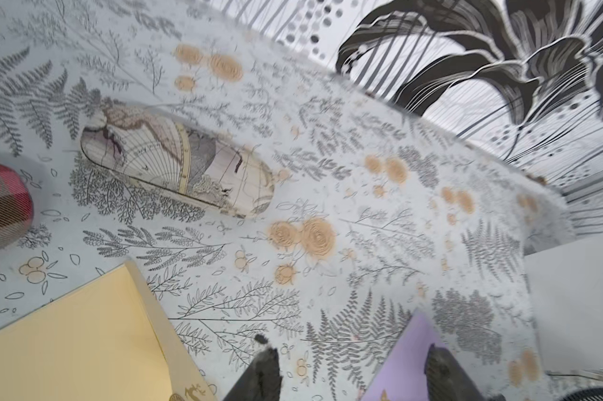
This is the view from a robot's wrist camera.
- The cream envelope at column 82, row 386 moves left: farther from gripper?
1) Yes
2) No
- 1
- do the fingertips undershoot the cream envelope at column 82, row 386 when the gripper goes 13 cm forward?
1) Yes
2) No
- 2
